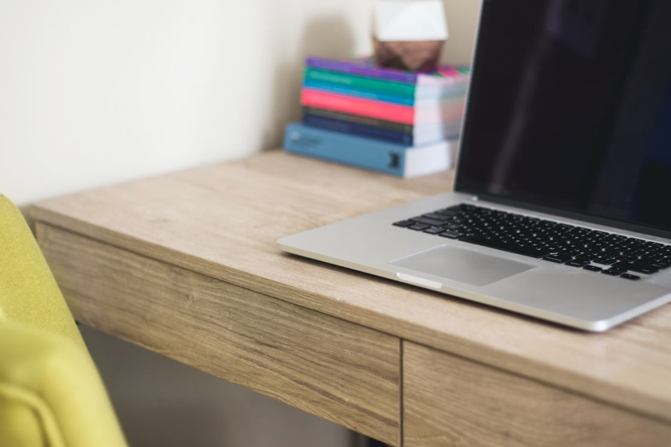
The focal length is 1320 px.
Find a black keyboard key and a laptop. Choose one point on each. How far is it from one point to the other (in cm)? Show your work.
Black keyboard key: at (500, 244), depth: about 111.4 cm
Laptop: at (599, 147), depth: about 119.0 cm
Difference across the image: about 12.8 cm
Depth difference = 119.0 - 111.4 = 7.6 cm
Distance = sqrt(difference across the image^2 + depth difference^2) = sqrt(12.8^2 + 7.6^2) = 14.9 cm
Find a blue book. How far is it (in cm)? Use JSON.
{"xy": [370, 151], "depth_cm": 140.8}
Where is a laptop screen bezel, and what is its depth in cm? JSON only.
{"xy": [600, 219], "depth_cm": 117.7}
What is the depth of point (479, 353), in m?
0.949
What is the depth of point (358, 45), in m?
1.618
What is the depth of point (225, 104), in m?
1.469
